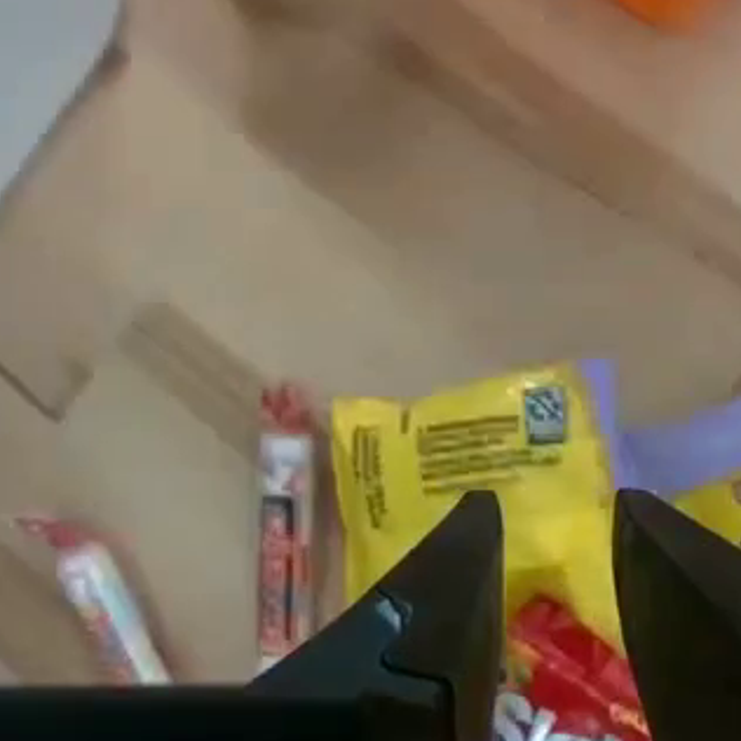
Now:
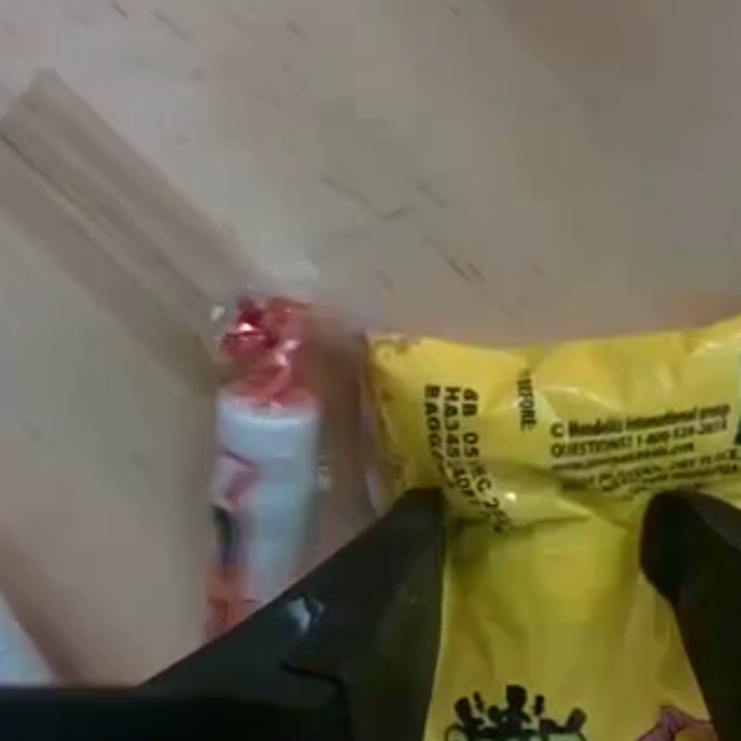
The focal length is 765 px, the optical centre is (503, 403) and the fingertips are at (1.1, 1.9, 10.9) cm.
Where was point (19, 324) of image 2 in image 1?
[142, 420]
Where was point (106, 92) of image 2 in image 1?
[186, 297]
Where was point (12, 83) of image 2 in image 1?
[141, 298]
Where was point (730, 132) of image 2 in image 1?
[500, 268]
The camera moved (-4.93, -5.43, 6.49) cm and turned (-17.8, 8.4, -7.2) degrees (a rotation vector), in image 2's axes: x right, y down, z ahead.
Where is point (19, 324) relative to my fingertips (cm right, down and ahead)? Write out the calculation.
In image 1: (142, 420)
Lens distortion: small
With the camera's turn undone = (142, 420) rotated by (17.8, -8.4, 7.2) degrees = (-15, 105)
Disparity in y = 105 − 324 = -219 px
Pixels from centre = 105 − 403 = -298 px
Depth = (focal length × move down − pixels from centre × move ahead) ÷ disparity = (765 × (-5.43) − (-298) × 6.49) ÷ (-219) = (-4153.95 − (-1934.02)) ÷ (-219) = -2219.93 ÷ (-219) = 10.1 cm
Right of the camera = (x − centre x) × depth ÷ focal length = (19 − 503) × 10.1 ÷ 765 = -6.4 cm
Down from the camera = (y − centre y) × depth ÷ focal length = (324 − 403) × 10.1 ÷ 765 = -1.0 cm
From the fingertips = (right, down, depth) − fingertips = (-6.4, -1.0, 10.1) − (1.1, 1.9, 10.9) = (-7.5, -2.9, -0.8) cm
Would the fingertips close on that exact spot? no
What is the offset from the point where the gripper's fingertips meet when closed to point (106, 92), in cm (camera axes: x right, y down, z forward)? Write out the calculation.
In image 1: (186, 297)
Lens distortion: small
With the camera's turn undone = (186, 297) rotated by (17.8, -8.4, 7.2) degrees = (34, -43)
Disparity in y = -43 − 92 = -135 px
Pixels from centre = -43 − 403 = -446 px
Depth = (focal length × move down − pixels from centre × move ahead) ÷ disparity = (765 × (-5.43) − (-446) × 6.49) ÷ (-135) = (-4153.95 − (-2894.54)) ÷ (-135) = -1259.41 ÷ (-135) = 9.3 cm
Right of the camera = (x − centre x) × depth ÷ focal length = (106 − 503) × 9.3 ÷ 765 = -4.8 cm
Down from the camera = (y − centre y) × depth ÷ focal length = (92 − 403) × 9.3 ÷ 765 = -3.8 cm
From the fingertips = (right, down, depth) − fingertips = (-4.8, -3.8, 9.3) − (1.1, 1.9, 10.9) = (-5.9, -5.7, -1.6) cm
Would the fingertips close on that exact spot? no
